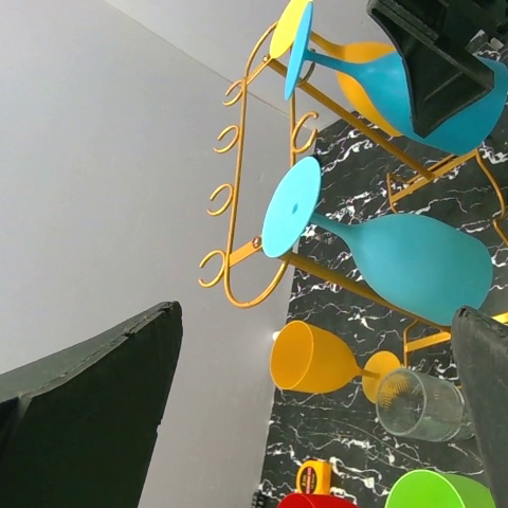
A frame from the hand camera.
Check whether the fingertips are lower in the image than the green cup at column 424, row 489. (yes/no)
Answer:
no
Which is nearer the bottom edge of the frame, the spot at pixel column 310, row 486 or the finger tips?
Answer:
the spot at pixel column 310, row 486
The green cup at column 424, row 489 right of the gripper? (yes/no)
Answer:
yes
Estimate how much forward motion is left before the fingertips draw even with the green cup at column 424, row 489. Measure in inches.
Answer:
0.5
